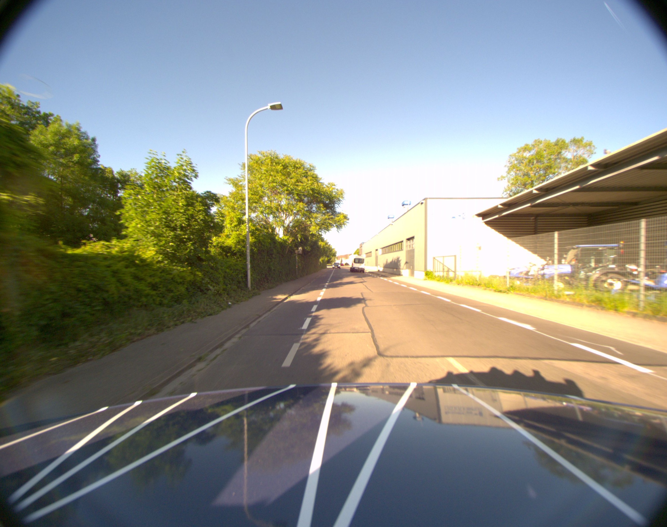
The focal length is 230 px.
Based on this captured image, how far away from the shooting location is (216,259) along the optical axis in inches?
370

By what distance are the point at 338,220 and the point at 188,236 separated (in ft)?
40.9

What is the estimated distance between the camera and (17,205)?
3.67 m

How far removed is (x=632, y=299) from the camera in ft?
21.5

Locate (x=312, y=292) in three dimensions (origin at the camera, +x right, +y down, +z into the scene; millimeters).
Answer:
(-1252, 1470, 13292)

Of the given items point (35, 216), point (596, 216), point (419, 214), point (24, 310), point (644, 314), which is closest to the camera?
point (24, 310)

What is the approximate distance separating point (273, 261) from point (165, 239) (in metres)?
7.95

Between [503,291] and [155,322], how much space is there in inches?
531

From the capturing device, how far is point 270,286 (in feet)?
44.1

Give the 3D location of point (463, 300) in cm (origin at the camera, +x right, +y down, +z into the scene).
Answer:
(544, 143, 988)

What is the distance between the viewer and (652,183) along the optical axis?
1066 centimetres

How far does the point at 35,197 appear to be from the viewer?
3081 mm

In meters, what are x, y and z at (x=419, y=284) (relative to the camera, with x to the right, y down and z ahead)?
(6.11, 1.34, 16.81)

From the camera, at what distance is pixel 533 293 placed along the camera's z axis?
32.5ft

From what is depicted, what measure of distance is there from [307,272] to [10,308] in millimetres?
26855

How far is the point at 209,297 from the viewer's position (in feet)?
24.9

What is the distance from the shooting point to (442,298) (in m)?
9.98

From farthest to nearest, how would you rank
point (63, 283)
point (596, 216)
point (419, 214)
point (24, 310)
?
point (419, 214), point (596, 216), point (63, 283), point (24, 310)

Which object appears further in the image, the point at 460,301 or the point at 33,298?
the point at 460,301

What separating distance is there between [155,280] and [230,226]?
708 cm

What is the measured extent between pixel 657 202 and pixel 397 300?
1629 centimetres

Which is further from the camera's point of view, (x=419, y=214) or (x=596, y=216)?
(x=419, y=214)

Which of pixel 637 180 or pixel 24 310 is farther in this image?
pixel 637 180
